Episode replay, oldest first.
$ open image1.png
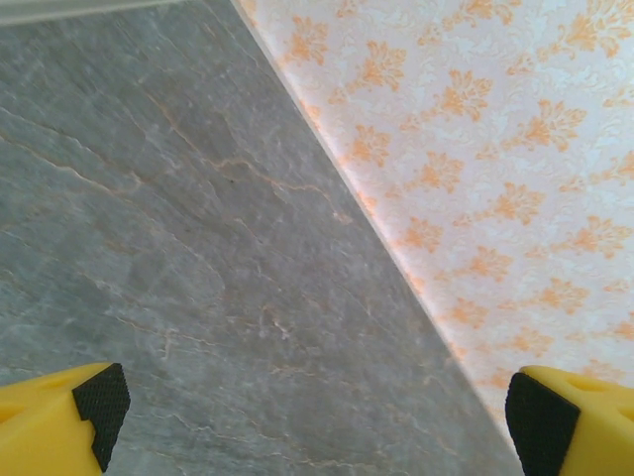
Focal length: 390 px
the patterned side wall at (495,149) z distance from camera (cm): 44
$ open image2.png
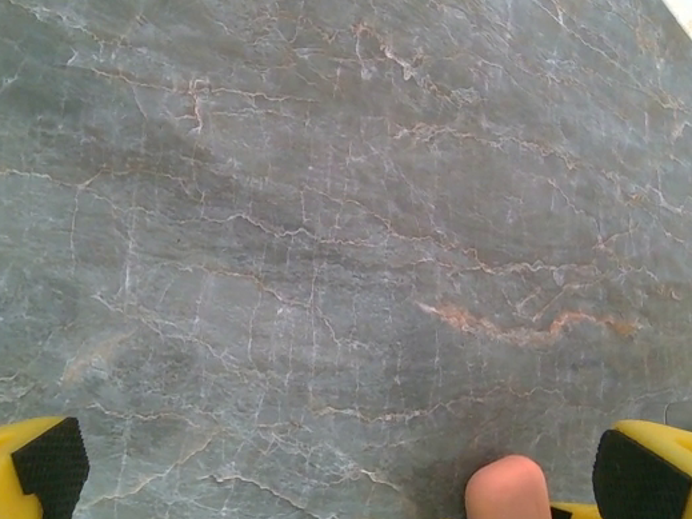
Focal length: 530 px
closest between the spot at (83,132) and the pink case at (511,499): spot at (83,132)
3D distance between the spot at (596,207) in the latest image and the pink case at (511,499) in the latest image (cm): 19
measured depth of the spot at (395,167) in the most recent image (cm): 25
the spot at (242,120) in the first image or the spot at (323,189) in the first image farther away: spot at (323,189) in the first image
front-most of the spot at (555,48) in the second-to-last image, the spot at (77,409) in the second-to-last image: spot at (77,409) in the second-to-last image
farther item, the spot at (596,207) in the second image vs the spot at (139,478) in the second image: spot at (596,207) in the second image
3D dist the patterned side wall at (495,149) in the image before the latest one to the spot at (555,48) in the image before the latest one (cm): 11
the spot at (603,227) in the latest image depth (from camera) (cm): 33
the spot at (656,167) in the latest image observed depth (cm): 37
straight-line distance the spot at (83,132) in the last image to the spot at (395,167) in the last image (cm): 14
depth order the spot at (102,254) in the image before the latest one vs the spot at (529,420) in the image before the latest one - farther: spot at (102,254) in the image before the latest one
